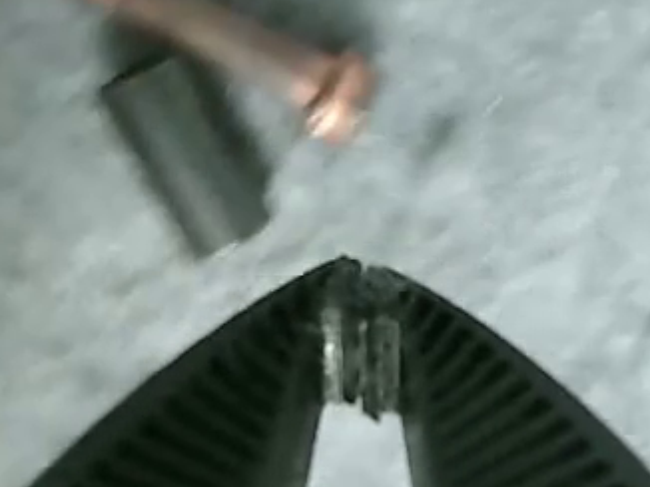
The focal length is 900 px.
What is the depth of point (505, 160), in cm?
17.4
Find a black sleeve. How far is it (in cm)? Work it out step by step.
Pixel: (190, 158)
Endpoints: (143, 62), (245, 241)
Span in the image = sqrt((245 - 143)^2 + (241 - 62)^2) = 206 px
True span: about 3.5 cm
Distance from the camera = focal length * true span / span in the image = 900 * 3.5 / 206 = 15.3 cm
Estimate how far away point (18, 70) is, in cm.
15.7
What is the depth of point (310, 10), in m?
0.163
